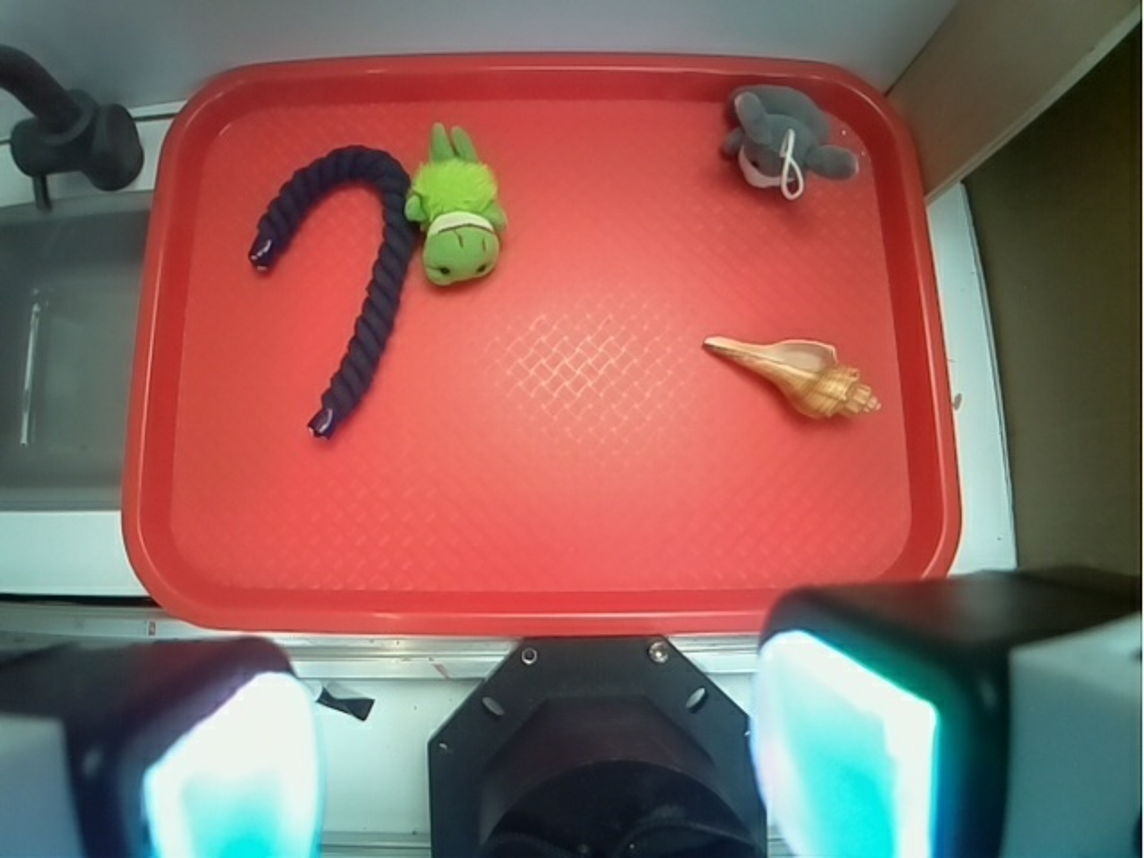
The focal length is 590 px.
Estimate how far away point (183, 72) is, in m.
0.296
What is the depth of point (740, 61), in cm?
30.0
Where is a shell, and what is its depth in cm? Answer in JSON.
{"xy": [799, 374], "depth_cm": 27.8}
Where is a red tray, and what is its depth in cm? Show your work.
Position in the image: (538, 538)
Endpoints: (136, 344), (941, 344)
Span in pixels = 941 - 136 = 805 px
Actual span ≈ 40.1 cm
Depth = focal length · actual span / span in pixels = 590 · 40.1 / 805 = 29.4 cm
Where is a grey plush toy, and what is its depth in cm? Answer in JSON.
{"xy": [785, 136], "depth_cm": 27.3}
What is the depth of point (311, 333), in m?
0.293
